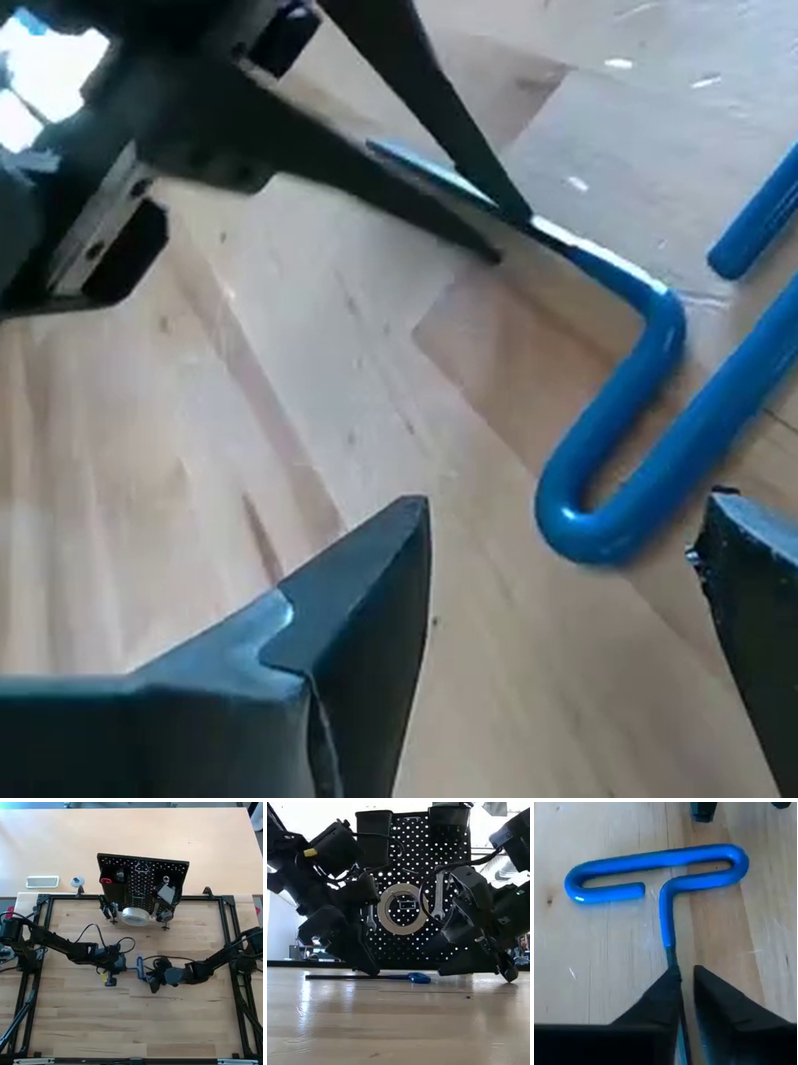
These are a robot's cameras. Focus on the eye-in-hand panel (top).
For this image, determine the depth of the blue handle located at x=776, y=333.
It's about 95 millimeters away.
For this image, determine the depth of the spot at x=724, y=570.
It's about 90 millimeters away.
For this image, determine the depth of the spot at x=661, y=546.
It's about 101 millimeters away.
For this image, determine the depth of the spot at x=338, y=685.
It's about 65 millimeters away.
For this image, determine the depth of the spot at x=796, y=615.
It's about 72 millimeters away.
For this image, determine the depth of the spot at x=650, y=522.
It's about 101 millimeters away.
